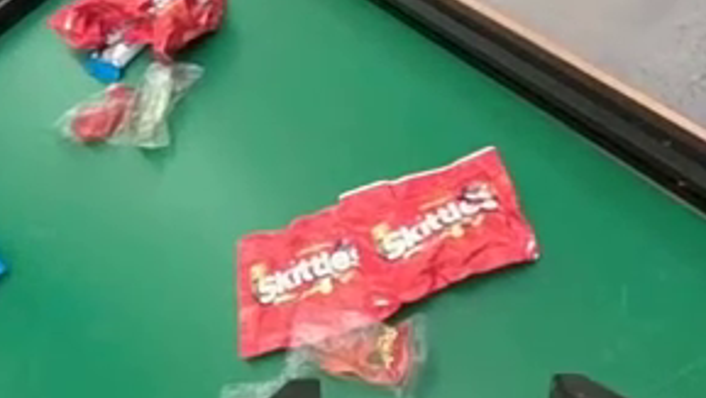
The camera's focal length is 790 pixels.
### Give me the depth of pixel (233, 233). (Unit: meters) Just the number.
0.433

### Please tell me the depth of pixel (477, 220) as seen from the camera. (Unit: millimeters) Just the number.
374

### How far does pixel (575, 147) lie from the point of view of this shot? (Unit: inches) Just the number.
15.5

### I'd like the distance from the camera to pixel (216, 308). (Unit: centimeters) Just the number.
40.6

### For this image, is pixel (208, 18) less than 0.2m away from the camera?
no

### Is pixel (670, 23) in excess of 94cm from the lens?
yes

